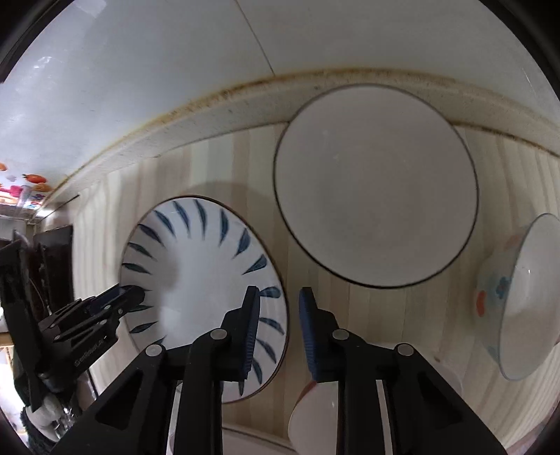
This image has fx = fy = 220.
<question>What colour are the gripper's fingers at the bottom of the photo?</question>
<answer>Black</answer>
<question>Is the spot at [398, 396] farther from the camera than the spot at [228, 406], or is it the other way around?</question>
<answer>the spot at [228, 406]</answer>
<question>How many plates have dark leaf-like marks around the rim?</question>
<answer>There is one plate with dark leaf-like marks around its rim.</answer>
<question>Does the spot at [207, 291] or the plain white bowl at [376, 186] sit farther from the camera?</question>
<answer>the spot at [207, 291]</answer>
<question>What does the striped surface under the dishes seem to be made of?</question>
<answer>It seems to be made of wood or a wood-look material.</answer>
<question>Quick one: the spot at [162, 191] nearer the lens than the spot at [228, 112]? Write 1 for yes and 0 for no.</question>
<answer>0</answer>
